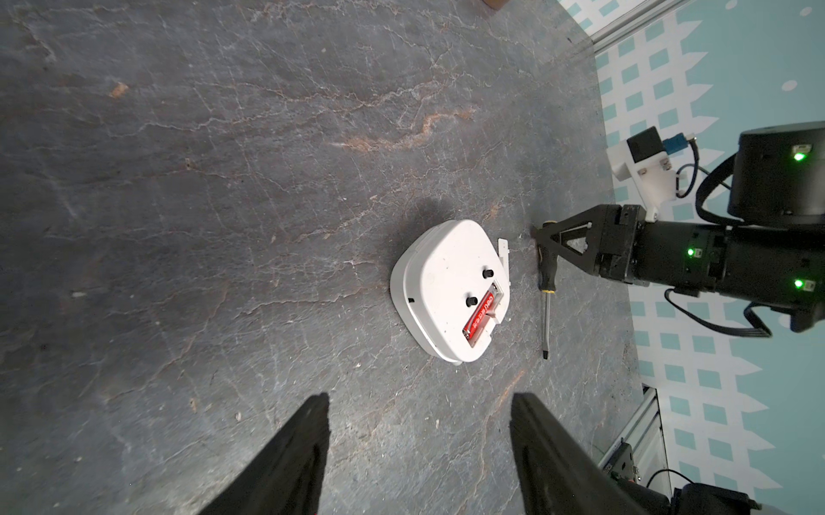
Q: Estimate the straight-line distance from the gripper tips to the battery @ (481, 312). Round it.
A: 0.14 metres
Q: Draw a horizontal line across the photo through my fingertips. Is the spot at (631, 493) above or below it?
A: below
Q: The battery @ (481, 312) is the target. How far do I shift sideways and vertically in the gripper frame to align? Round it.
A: 0.05 metres right, 0.06 metres down
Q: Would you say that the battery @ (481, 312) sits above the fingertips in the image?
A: yes
